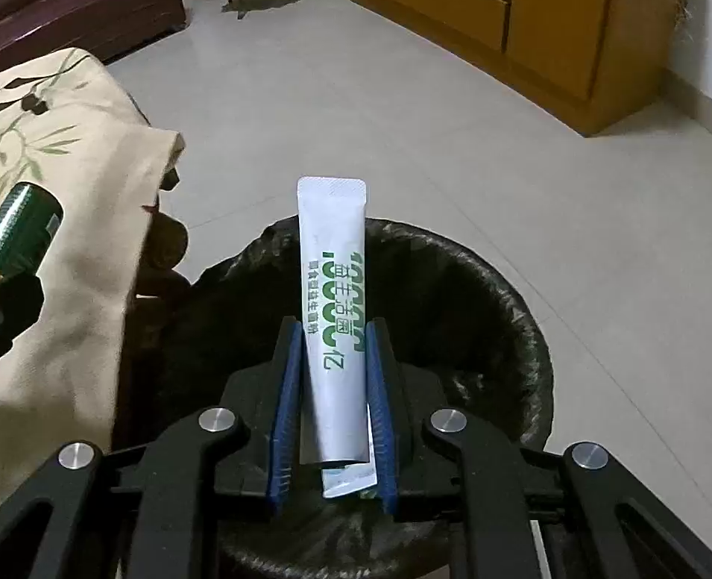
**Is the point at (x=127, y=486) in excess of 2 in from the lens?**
Yes

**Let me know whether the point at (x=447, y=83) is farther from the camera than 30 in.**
Yes

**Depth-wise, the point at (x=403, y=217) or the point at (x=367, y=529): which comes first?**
The point at (x=367, y=529)

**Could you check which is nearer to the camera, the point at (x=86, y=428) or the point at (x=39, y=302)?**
The point at (x=39, y=302)

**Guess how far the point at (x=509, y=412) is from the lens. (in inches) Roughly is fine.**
10 in

